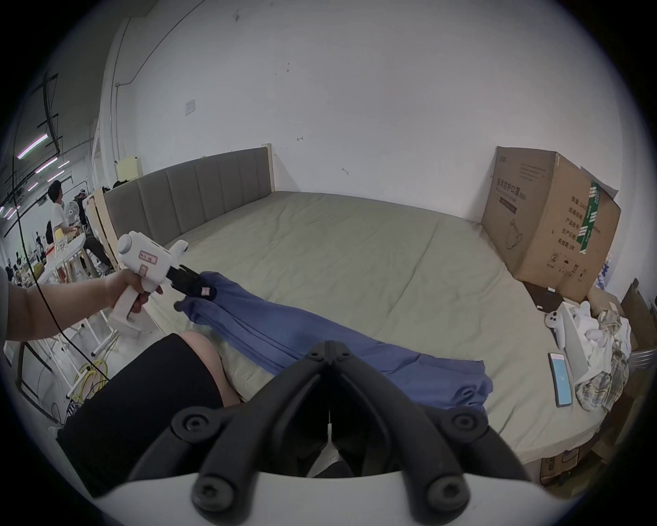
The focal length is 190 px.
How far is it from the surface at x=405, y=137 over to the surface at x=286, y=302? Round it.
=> approx. 110 cm
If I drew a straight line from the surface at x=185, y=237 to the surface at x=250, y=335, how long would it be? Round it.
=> approx. 76 cm
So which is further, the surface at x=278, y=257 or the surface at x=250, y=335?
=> the surface at x=278, y=257
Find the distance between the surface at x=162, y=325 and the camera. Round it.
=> approx. 37 cm
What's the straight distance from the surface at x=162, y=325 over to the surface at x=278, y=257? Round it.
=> approx. 41 cm
